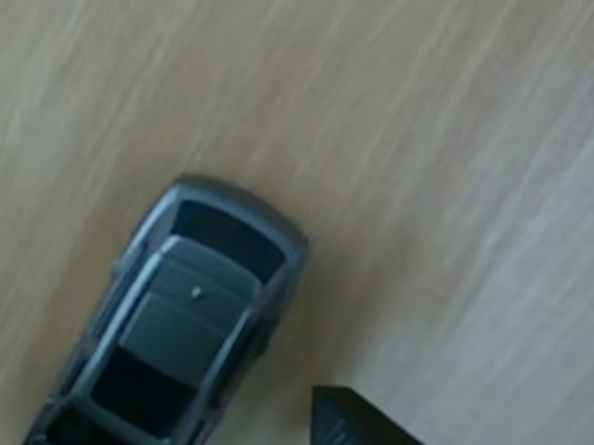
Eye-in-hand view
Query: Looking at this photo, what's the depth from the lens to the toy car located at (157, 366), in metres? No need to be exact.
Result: 0.11 m.
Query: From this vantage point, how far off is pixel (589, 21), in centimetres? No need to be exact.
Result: 12 cm.
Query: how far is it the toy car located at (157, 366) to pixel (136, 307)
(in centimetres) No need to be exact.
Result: 1 cm.
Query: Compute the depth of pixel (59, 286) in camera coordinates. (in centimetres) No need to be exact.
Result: 13 cm.
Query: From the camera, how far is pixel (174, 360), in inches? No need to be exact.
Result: 4 in.
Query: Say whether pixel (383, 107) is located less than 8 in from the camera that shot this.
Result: Yes.
